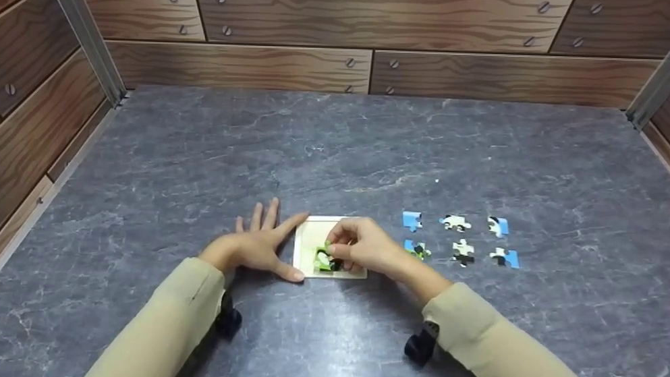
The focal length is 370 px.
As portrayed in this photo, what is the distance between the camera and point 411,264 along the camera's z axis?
1.455ft

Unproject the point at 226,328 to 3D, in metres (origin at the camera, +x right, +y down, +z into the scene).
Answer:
(-0.139, 0.179, 0.465)

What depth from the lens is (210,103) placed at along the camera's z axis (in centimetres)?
80.7

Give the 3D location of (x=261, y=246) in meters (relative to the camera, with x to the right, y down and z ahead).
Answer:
(-0.100, 0.080, 0.498)

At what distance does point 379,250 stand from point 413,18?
49.3 cm

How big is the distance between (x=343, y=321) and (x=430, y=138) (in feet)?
1.367

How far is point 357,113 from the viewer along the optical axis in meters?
0.791

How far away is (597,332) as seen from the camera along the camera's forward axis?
0.500m

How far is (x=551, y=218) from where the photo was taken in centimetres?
62.3

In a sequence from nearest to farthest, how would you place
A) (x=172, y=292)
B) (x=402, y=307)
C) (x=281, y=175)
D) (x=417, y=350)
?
(x=172, y=292), (x=417, y=350), (x=402, y=307), (x=281, y=175)

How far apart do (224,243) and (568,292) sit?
1.590 ft

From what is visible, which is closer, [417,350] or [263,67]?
[417,350]

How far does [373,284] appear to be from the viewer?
530 millimetres

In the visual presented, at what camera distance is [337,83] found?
2.709 ft

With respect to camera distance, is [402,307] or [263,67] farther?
[263,67]

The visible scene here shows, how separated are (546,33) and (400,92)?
0.300m

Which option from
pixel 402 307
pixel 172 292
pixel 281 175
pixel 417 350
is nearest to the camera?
pixel 172 292

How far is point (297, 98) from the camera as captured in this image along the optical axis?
32.49 inches

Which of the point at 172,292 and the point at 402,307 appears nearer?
the point at 172,292

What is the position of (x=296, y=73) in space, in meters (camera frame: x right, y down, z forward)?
(-0.086, -0.258, 0.817)

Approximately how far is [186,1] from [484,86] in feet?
2.131

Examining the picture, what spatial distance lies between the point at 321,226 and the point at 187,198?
0.239 m

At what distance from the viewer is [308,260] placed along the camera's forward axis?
550 millimetres
